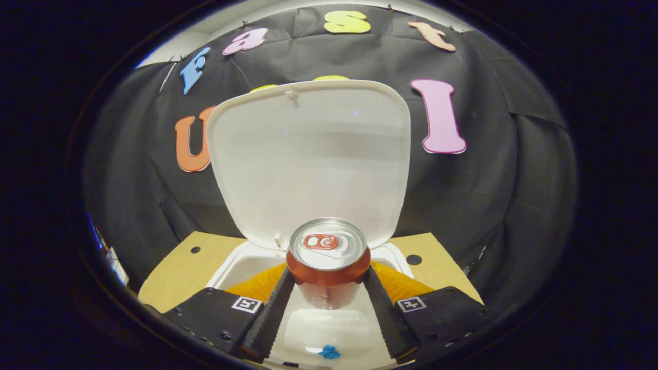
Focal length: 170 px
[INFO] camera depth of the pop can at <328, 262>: 10.1 cm
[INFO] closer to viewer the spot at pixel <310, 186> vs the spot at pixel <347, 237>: The spot at pixel <347, 237>
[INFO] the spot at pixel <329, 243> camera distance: 11.3 cm
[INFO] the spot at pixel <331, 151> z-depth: 13.5 cm
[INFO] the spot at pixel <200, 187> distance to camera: 54.0 cm
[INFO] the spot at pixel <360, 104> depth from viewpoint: 11.2 cm
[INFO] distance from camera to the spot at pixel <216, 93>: 41.7 cm
